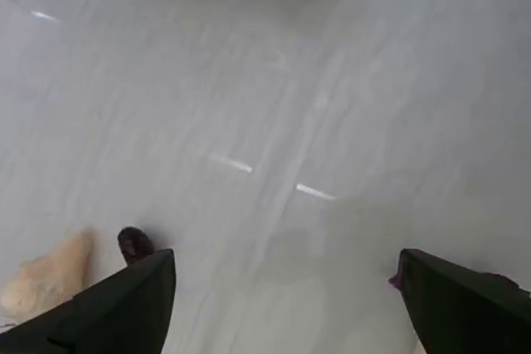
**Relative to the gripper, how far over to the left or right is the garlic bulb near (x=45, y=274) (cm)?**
13.7 centimeters left

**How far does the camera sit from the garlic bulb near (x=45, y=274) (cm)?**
23.7 centimeters

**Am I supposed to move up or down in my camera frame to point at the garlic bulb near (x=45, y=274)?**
Down

